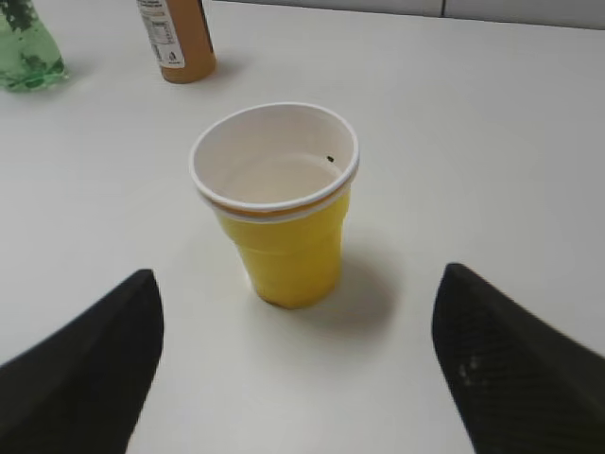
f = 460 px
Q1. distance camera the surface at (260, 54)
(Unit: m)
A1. 0.423

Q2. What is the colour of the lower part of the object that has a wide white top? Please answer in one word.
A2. Yellow

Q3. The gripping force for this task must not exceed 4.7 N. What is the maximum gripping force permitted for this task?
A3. The maximum gripping force permitted for this task is 4.7 N.

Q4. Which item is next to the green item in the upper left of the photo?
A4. A brown item with a printed label is next to the green item.

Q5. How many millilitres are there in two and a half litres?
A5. There are 2,500 millilitres in two and a half litres.

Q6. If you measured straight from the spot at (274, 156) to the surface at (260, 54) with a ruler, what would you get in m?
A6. 0.230

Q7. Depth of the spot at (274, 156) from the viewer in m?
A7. 0.226

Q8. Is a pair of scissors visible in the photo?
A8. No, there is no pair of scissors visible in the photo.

